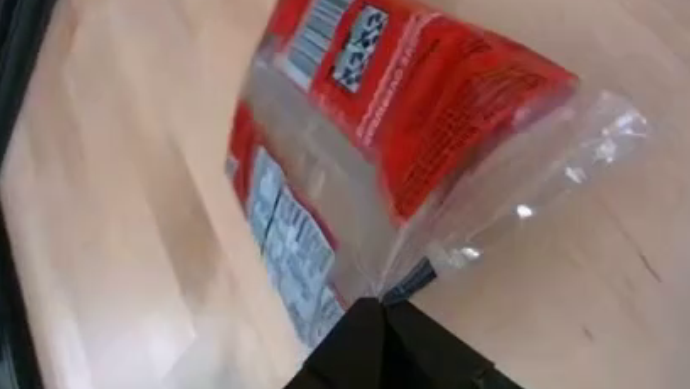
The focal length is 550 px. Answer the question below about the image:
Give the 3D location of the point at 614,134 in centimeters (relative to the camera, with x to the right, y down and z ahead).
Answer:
(7.0, -1.6, 14.6)

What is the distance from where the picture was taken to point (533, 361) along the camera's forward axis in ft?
0.526

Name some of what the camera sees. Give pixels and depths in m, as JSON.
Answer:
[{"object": "red snack packet", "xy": [371, 104], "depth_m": 0.175}]

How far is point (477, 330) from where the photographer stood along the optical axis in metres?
0.173

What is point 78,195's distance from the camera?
0.398m

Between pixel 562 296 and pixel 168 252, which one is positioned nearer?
pixel 562 296

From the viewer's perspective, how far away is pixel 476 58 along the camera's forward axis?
15.3 cm

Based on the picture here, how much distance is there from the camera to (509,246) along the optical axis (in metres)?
0.167

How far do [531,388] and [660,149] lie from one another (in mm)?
75

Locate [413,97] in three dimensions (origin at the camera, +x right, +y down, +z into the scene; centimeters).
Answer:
(2.0, -2.8, 16.3)

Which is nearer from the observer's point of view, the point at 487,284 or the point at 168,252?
the point at 487,284

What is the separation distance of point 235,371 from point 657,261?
19.0cm

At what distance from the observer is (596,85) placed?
152mm

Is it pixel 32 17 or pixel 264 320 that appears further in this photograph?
pixel 32 17

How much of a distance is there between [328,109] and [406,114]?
0.118 ft

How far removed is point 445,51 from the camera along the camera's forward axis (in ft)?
0.525

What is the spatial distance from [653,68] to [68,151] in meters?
0.396

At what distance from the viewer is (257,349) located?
0.814 ft
